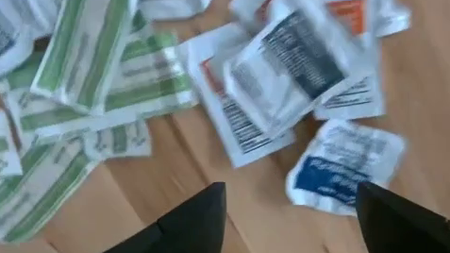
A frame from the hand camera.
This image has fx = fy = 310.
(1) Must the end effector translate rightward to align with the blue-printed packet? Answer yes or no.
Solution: Yes.
